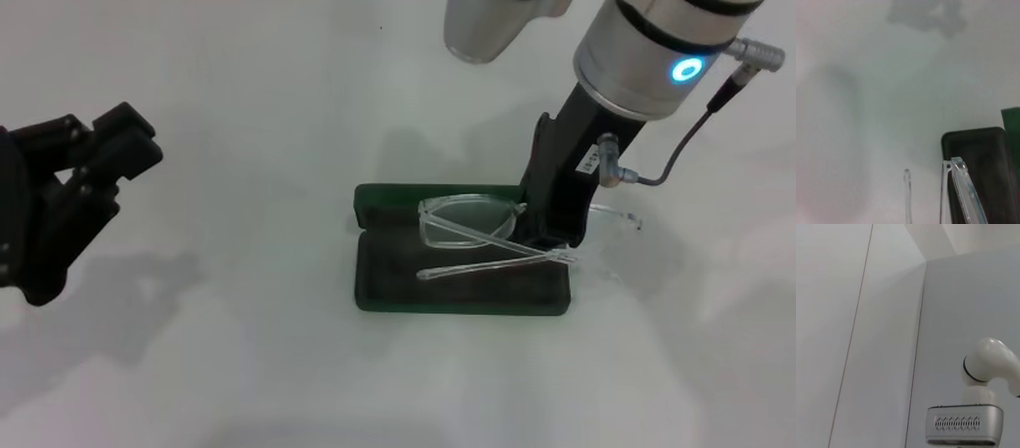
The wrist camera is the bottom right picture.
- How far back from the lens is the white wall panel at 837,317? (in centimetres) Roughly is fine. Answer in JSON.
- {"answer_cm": 67}
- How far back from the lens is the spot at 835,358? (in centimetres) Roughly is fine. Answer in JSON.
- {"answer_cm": 65}
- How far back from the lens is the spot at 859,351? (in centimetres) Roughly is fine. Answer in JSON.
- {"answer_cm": 74}
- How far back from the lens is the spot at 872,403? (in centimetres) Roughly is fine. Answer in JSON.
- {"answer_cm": 78}
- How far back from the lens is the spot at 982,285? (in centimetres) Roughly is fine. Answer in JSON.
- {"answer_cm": 104}
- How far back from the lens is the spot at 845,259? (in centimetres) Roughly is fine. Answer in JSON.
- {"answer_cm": 70}
